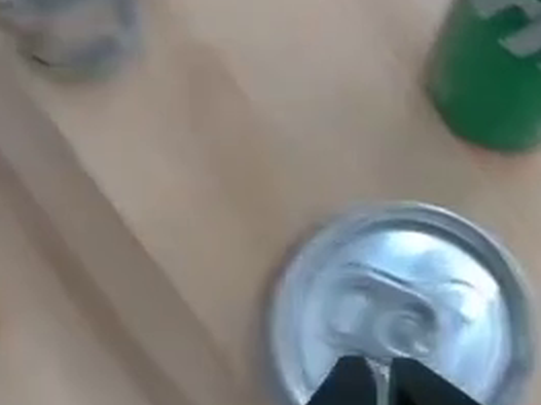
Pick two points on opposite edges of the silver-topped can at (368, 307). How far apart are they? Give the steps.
True span ≈ 10.1 cm
Edges: (270, 305), (529, 312)
Span in the image = √((529 − 270)² + (312 − 305)²) = 259 px
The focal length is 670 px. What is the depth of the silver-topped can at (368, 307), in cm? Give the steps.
Distance from the camera = focal length × true span / span in the image = 670 × 10.1 / 259 = 26.1 cm
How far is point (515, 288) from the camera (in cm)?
26.3
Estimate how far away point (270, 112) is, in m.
0.27
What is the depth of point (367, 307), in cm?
25.5
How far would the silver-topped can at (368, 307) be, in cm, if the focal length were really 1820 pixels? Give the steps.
Distance from the camera = focal length × true span / span in the image = 1820 × 10.1 / 259 = 71.0 cm
